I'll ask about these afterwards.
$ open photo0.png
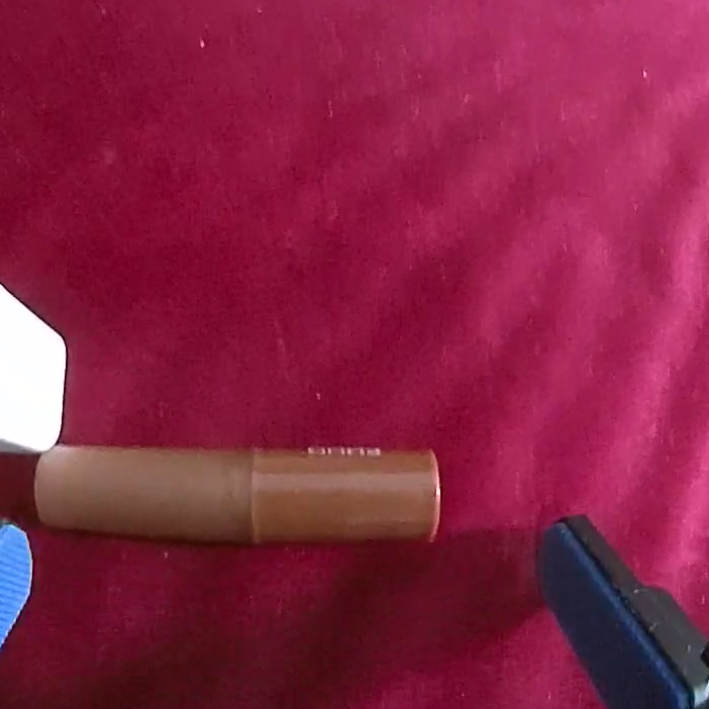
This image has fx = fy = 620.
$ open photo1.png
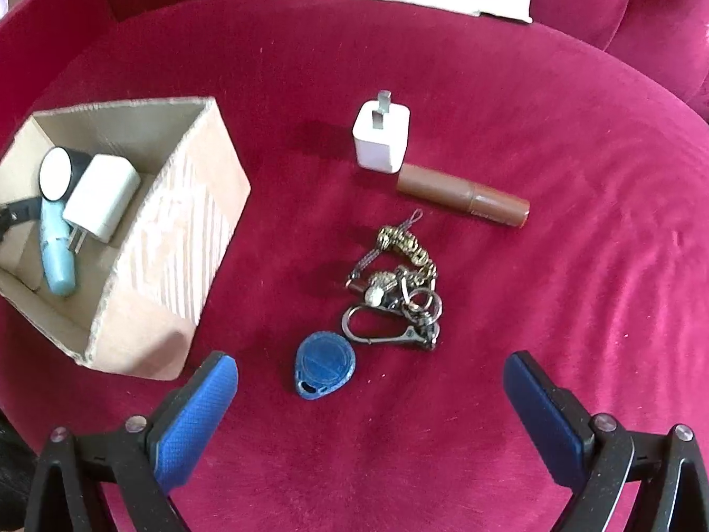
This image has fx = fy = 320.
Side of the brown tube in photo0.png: left.
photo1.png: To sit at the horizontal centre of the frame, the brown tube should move left.
